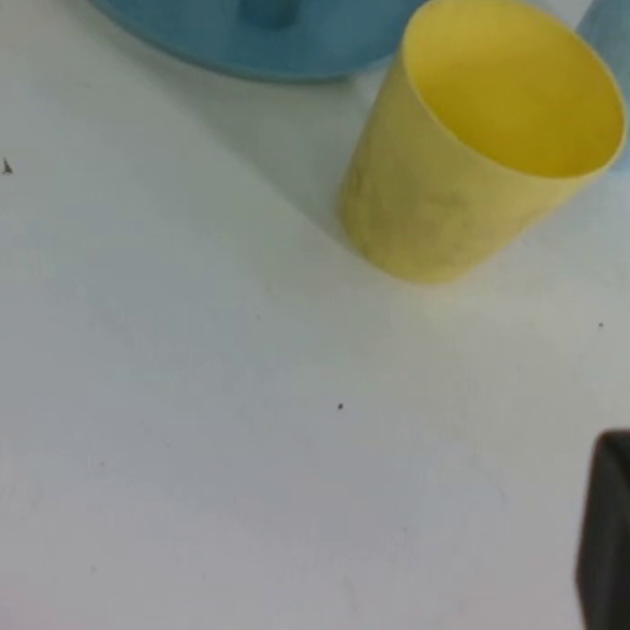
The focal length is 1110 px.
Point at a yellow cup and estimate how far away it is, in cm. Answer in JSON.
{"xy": [499, 116], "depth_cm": 40.1}
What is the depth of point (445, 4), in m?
0.36
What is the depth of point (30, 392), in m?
0.34
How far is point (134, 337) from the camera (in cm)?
36.0
